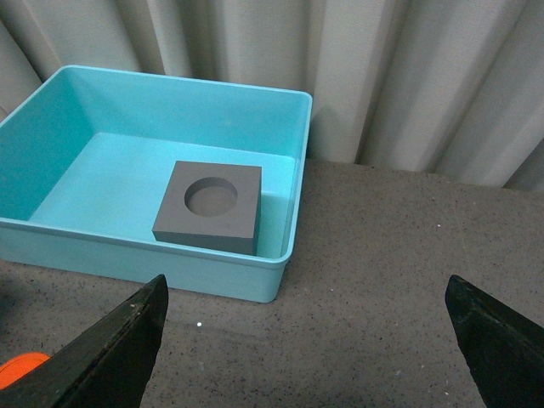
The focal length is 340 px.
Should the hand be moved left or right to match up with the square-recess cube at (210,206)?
left
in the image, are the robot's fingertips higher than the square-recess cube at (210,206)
no
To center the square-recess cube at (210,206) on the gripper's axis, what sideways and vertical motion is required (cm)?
left 7.0, down 9.4
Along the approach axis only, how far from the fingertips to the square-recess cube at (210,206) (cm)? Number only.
21.1
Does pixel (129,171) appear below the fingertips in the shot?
no
